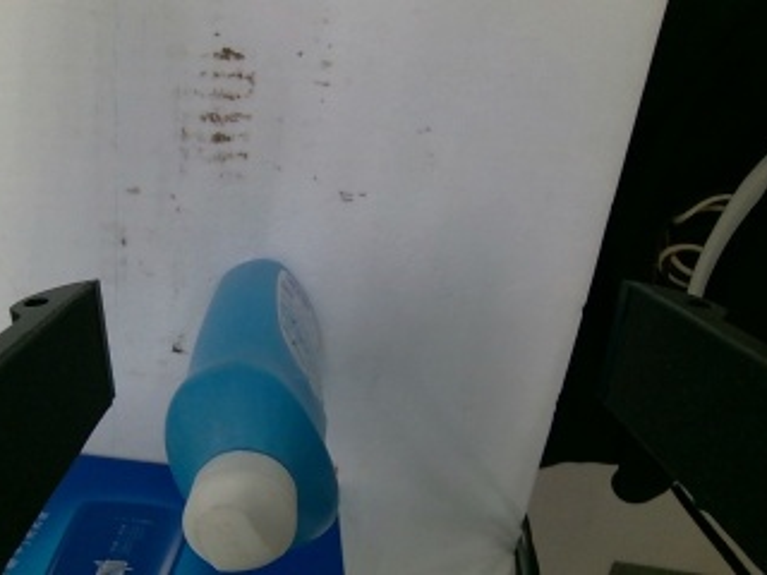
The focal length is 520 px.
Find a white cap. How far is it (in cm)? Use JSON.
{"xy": [240, 518], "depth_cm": 14.1}
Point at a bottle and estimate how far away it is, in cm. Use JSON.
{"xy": [250, 463], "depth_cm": 15.2}
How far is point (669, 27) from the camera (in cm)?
38.9
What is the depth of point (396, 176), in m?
0.307
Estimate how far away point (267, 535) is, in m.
0.142
